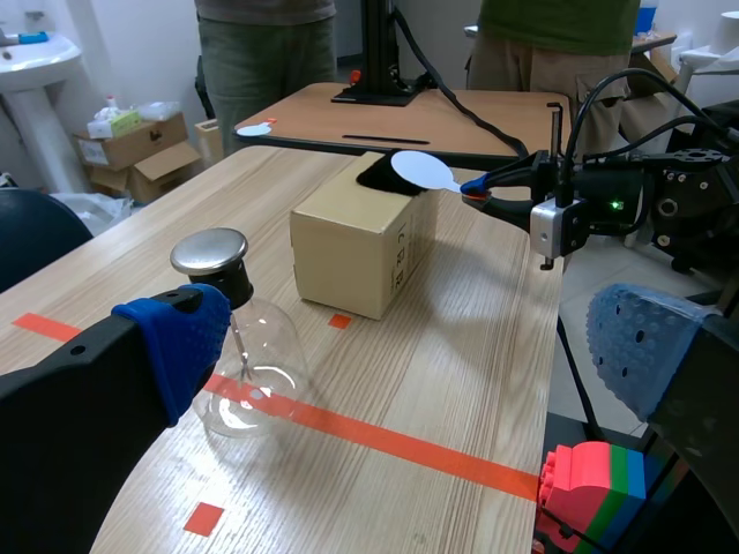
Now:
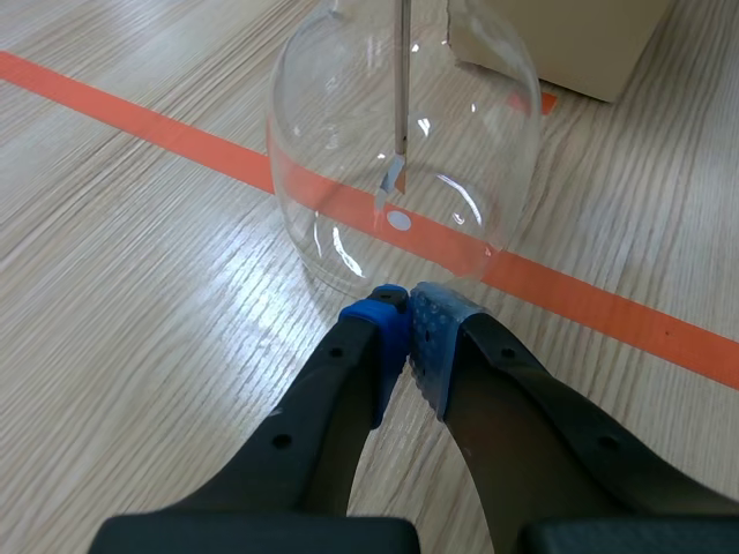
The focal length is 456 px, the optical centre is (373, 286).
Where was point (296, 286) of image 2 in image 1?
[198, 434]
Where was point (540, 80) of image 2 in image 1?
[344, 310]
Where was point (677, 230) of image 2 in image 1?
[399, 385]
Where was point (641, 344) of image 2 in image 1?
[369, 444]
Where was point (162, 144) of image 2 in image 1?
hidden
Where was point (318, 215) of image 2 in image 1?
[213, 395]
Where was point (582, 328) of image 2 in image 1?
[342, 440]
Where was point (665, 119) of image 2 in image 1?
[406, 326]
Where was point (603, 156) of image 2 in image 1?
[369, 350]
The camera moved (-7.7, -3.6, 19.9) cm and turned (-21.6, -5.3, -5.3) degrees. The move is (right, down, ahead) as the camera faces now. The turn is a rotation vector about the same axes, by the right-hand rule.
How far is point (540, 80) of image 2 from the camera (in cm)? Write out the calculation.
Match in image 1: (344, 310)
Lens distortion: small
Without the rotation = (344, 310) rotated by (21.6, 5.3, 5.3) degrees = (392, 132)
Disparity in x = 392 − 540 = -148 px
Pixels from centre = 392 − 373 = 19 px
Depth = (focal length × move right − pixels from centre × move ahead) / disparity = (456 × (-7.7) − 19 × 19.9) / (-148) = (-3511.2 − 378.1) / (-148) = -3889.3 / (-148) = 26.3 cm
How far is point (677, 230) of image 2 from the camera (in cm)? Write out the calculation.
Match in image 1: (399, 385)
Lens distortion: small
Without the rotation = (399, 385) rotated by (21.6, 5.3, 5.3) degrees = (440, 215)
Disparity in x = 440 − 677 = -237 px
Pixels from centre = 440 − 373 = 67 px
Depth = (focal length × move right − pixels from centre × move ahead) / disparity = (456 × (-7.7) − 67 × 19.9) / (-237) = (-3511.2 − 1333.3) / (-237) = -4844.5 / (-237) = 20.4 cm
